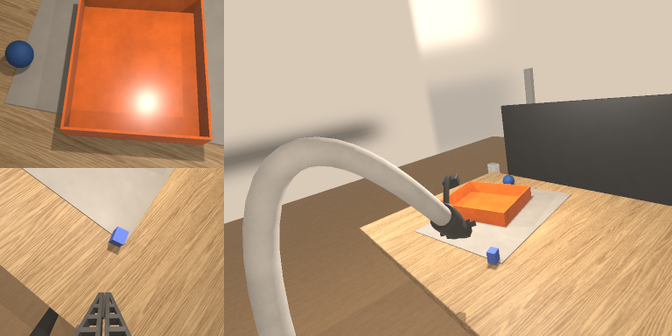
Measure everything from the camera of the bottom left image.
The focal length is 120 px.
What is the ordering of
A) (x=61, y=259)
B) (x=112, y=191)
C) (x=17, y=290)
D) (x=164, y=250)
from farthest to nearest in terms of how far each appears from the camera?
1. (x=17, y=290)
2. (x=164, y=250)
3. (x=112, y=191)
4. (x=61, y=259)

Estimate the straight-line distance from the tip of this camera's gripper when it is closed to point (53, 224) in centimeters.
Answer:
20.1

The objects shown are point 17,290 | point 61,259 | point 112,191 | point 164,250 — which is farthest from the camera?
point 17,290

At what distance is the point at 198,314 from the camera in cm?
32.3

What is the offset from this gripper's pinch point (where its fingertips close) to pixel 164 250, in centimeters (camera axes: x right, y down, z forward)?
(14.7, -4.9, 18.5)

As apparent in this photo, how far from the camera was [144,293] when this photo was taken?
29.0 cm

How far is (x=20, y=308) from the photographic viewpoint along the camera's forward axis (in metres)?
0.995

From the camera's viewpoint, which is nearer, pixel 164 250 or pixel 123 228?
pixel 123 228

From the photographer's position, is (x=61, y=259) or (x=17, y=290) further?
(x=17, y=290)

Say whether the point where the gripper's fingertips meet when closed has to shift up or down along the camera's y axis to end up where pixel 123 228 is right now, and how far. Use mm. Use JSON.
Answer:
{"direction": "up", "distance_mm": 102}

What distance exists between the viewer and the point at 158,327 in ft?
0.960

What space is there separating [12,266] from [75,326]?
0.176 metres

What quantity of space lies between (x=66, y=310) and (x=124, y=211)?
0.258m

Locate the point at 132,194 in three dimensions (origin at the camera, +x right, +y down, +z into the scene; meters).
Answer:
(0.051, -0.145, 0.296)

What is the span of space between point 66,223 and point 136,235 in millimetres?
167

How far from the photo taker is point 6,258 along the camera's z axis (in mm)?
227

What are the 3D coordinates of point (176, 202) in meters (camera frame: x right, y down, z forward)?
(0.184, -0.140, 0.331)

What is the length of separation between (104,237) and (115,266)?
74 millimetres

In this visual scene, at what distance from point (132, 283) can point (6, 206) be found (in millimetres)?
312

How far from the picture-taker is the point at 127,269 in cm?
28.3

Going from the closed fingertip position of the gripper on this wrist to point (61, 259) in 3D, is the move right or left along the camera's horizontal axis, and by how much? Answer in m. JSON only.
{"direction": "left", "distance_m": 0.100}

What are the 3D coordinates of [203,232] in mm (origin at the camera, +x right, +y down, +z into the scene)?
(272, -59, 347)

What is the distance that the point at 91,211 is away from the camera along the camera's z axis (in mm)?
269

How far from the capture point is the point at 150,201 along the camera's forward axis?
0.308 meters

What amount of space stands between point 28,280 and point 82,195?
214 millimetres

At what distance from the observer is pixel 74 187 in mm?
264
